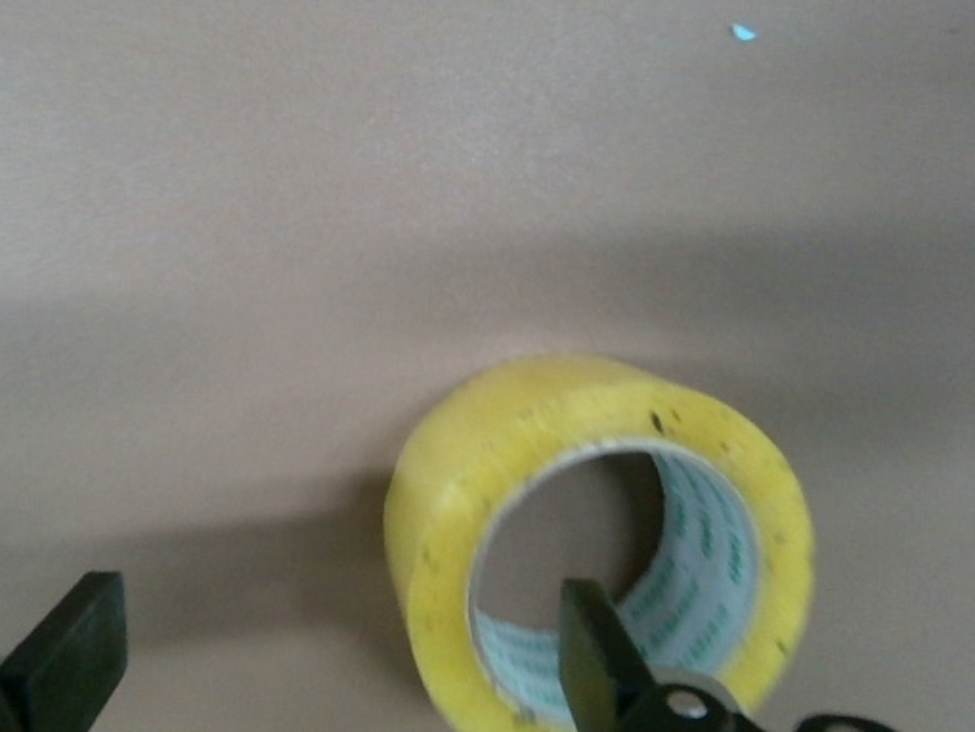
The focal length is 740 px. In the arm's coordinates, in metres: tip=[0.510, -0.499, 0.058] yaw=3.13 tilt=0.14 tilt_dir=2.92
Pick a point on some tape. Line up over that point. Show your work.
Tape: pixel (717, 606)
Going straight down, the gripper lands at: (329, 521)
Offset right in the picture ~ 0.104 m
Offset up in the picture ~ -0.018 m
Picture right, in the arm's axes = (cos(yaw), sin(yaw)) = (cos(3.13), sin(3.13)) = (-1.000, 0.012)
Picture up, in the arm's axes = (-sin(yaw), cos(yaw)) = (-0.012, -1.000)
Move = offset right * picture right + offset up * picture up = 0.104 * (-1.000, 0.012) + (-0.018) * (-0.012, -1.000) = (-0.104, 0.019) m
New position = tip + move = (0.510, -0.499) + (-0.104, 0.019) = (0.406, -0.480) m
Distance to move = sqrt((-0.104)**2 + 0.019**2) = 0.106 m
Already lined up (within 0.02 m)? 0.106 >= 0.02, so no
